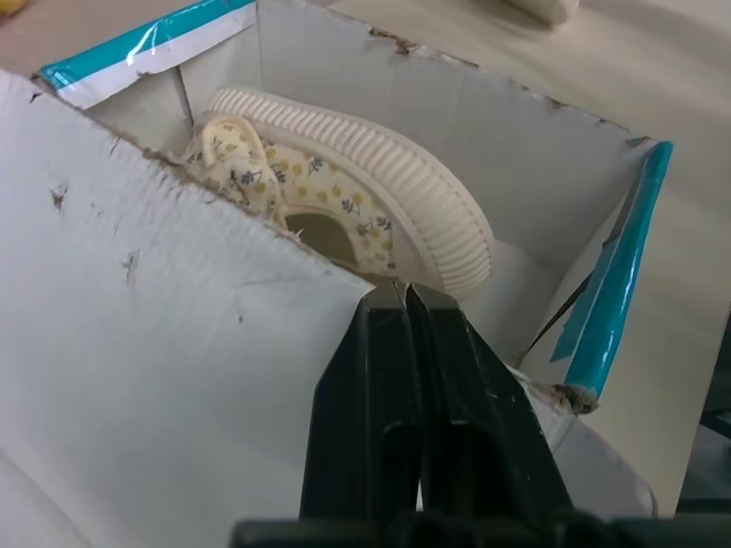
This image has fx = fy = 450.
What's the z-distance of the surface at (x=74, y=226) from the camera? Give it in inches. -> 4.7 inches
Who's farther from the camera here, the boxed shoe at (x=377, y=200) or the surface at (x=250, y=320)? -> The boxed shoe at (x=377, y=200)
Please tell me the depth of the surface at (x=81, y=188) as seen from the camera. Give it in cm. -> 11.9 centimeters
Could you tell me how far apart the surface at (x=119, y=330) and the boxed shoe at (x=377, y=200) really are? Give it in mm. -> 92 millimeters
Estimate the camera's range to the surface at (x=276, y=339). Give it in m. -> 0.103 meters
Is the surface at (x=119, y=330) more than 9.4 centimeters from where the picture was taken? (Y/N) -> Y
